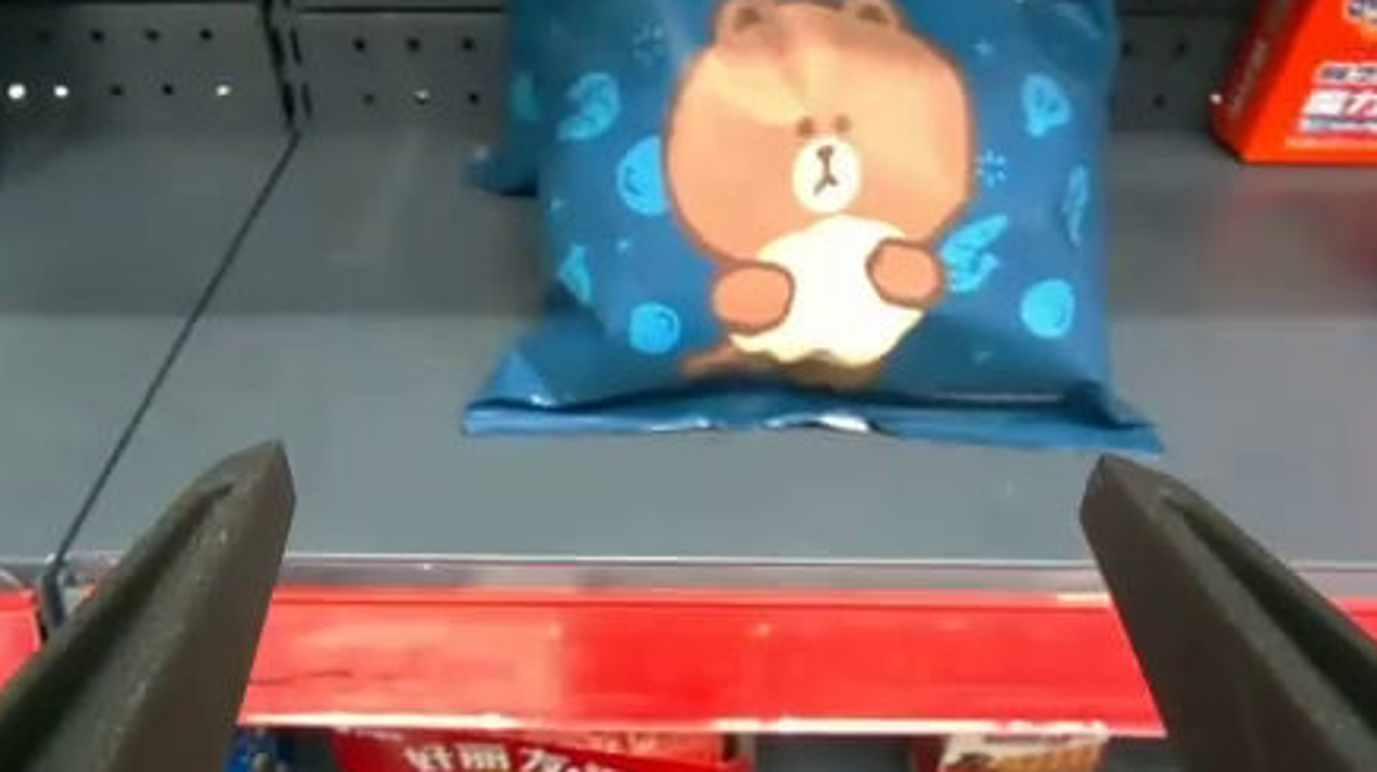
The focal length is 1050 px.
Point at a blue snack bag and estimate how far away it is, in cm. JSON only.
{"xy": [821, 185], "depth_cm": 27.5}
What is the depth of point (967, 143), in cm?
28.3
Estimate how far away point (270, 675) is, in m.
0.278
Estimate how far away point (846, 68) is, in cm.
27.1
